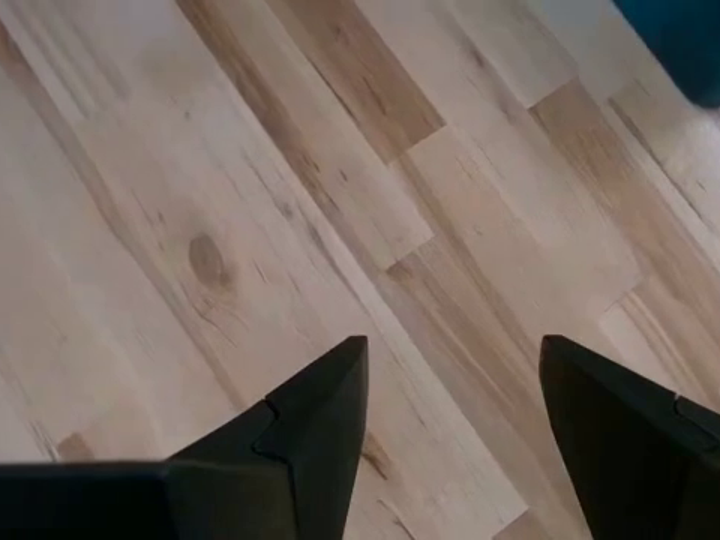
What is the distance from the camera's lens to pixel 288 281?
0.876ft

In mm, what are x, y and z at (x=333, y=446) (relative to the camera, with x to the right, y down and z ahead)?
(-4, 27, 76)

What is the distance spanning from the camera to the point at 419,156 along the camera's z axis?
0.274m

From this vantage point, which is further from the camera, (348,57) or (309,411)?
(348,57)

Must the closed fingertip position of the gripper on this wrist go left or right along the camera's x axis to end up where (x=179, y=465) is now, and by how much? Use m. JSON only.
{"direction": "left", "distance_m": 0.037}

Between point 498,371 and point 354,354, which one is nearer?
point 354,354

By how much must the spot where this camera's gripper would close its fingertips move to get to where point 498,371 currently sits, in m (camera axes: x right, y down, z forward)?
(0.051, 0.036, 0.144)

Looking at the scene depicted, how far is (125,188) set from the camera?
0.924ft

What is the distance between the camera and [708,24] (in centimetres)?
22.6

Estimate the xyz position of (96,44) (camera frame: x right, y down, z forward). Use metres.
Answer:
(-0.151, -0.131, 0.298)

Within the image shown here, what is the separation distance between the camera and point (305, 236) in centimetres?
27.1

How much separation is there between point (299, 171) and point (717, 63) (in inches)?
9.16

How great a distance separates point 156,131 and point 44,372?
0.140m

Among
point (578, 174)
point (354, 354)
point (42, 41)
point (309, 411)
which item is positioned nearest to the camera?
point (309, 411)

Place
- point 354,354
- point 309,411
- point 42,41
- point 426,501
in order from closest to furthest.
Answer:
point 309,411, point 354,354, point 426,501, point 42,41

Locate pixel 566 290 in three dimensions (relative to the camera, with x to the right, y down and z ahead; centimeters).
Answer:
(11.4, 1.1, 25.6)

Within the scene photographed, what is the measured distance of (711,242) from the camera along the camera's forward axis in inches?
10.02

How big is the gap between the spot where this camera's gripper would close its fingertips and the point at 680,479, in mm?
55

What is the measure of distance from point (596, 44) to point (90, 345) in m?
0.333

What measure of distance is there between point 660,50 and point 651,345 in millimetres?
175

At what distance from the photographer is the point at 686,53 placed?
251mm

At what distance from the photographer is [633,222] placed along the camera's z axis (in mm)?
259

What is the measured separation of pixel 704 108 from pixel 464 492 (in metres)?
0.262

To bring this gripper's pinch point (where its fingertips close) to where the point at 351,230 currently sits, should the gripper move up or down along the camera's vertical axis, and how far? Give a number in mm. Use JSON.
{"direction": "up", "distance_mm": 40}

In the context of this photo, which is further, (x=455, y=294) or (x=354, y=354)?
(x=455, y=294)

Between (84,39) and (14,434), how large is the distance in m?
0.219

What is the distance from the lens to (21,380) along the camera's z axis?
10.54 inches
